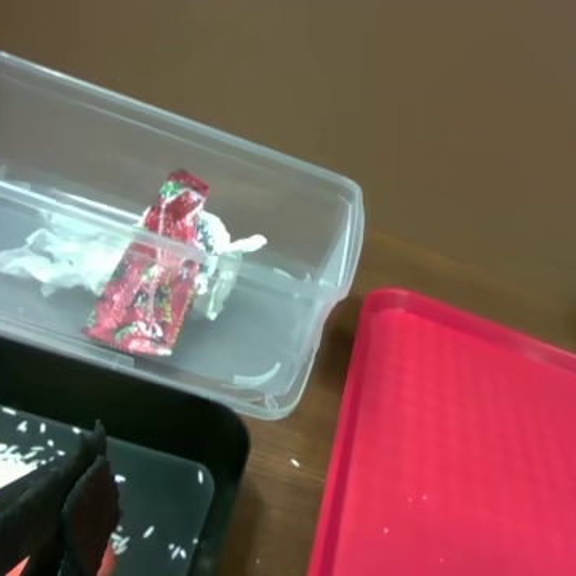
**How far past the fingertips, in the pointing direction, is the red tray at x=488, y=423 (cm)? Leave out the unit.**
24.9

**You're trying to reach the red tray. Move left or right?**
right

